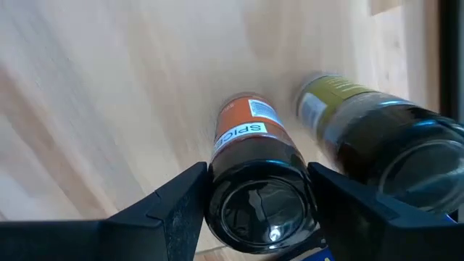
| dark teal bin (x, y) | Not in this picture. |
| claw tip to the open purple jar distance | No open purple jar in view. |
